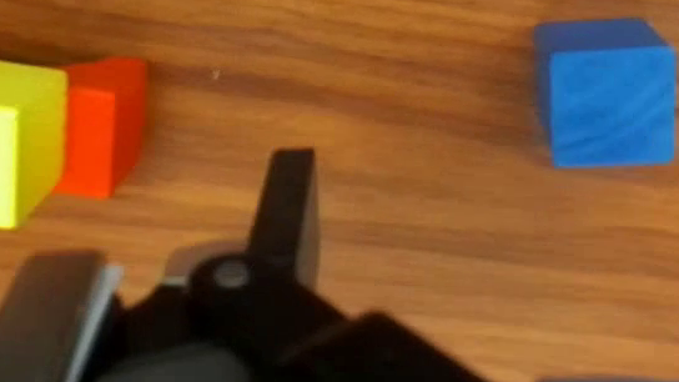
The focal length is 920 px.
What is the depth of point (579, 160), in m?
0.231
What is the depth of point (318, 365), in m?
0.090
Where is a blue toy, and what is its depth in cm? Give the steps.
Pixel: (612, 105)
Edges: (603, 21), (609, 168)
Size in pixels = sqrt((609 - 603)**2 + (168 - 21)**2) = 147 px
Physical size ~ 3.8 cm
Depth = focal length * physical size / size in pixels = 920 * 3.8 / 147 = 23.8 cm
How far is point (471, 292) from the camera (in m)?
0.277
